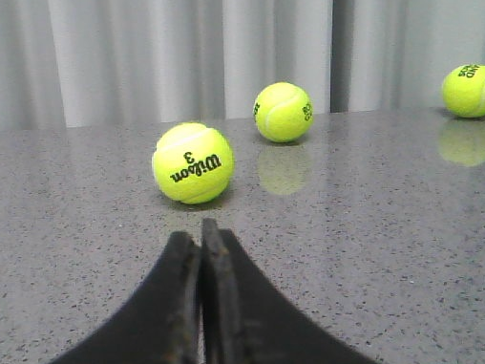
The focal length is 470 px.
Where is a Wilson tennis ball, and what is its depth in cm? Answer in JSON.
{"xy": [282, 106], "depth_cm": 51.0}
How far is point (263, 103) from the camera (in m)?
0.52
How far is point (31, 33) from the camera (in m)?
0.65
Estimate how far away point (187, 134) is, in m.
0.38
